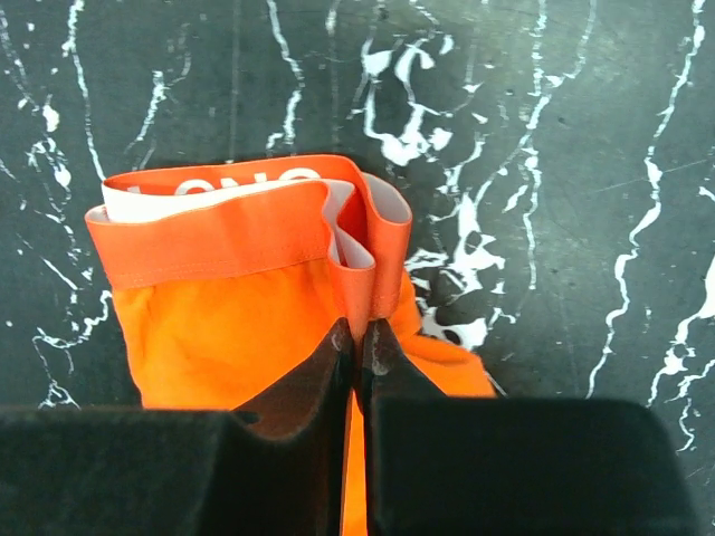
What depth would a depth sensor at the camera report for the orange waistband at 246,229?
7.3 inches.
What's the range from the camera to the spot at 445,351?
7.7 inches.
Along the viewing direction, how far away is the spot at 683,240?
6.9 inches.
